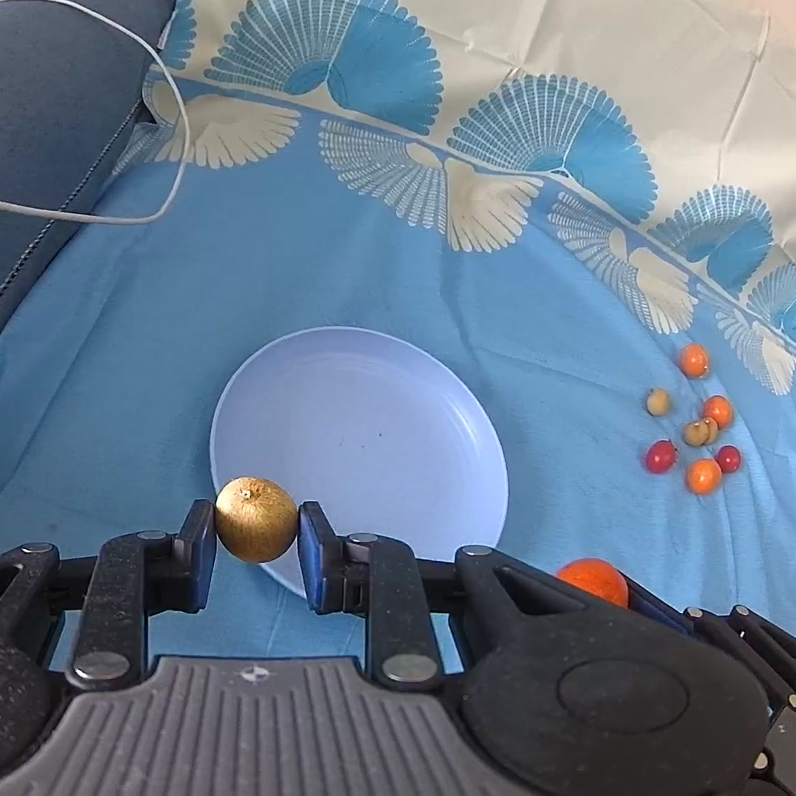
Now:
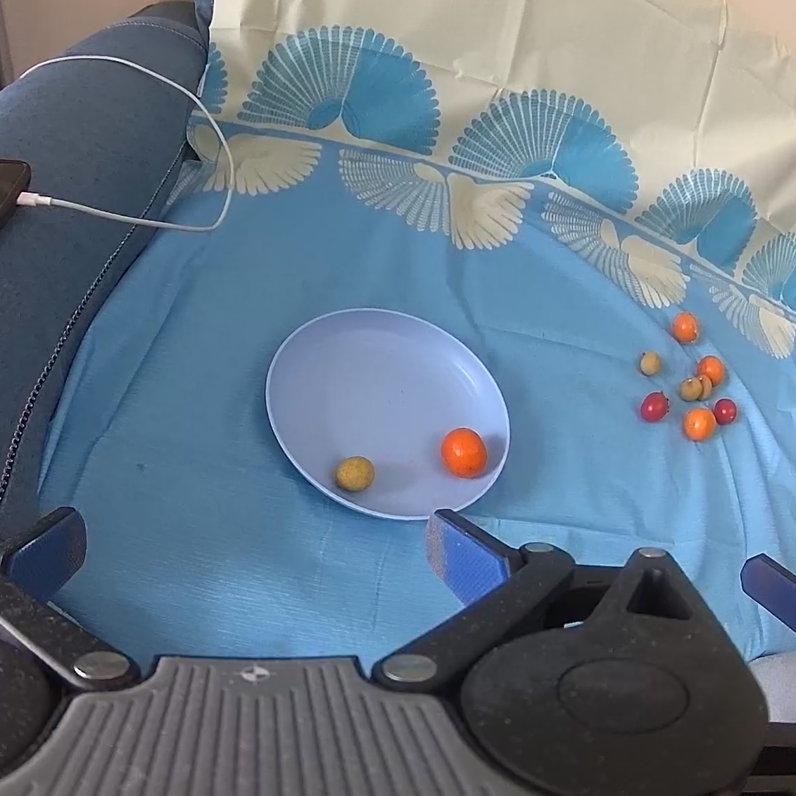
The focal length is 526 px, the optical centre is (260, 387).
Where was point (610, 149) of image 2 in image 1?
[629, 151]
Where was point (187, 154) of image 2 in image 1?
[141, 115]
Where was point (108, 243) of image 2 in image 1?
[25, 231]
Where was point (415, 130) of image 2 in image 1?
[412, 105]
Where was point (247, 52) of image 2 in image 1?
[222, 0]
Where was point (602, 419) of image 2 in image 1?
[604, 470]
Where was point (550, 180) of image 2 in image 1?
[560, 178]
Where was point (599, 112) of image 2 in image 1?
[622, 108]
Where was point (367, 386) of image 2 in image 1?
[338, 426]
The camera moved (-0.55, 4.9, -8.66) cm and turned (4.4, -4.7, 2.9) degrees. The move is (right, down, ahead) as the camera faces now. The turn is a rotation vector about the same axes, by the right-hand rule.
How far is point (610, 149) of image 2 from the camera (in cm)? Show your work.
In image 1: (629, 151)
Lens distortion: too large to triangulate
Depth by eye ≈ 53.4 cm
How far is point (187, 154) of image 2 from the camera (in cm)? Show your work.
In image 1: (141, 115)
Lens distortion: too large to triangulate
Depth by eye ≈ 59.8 cm
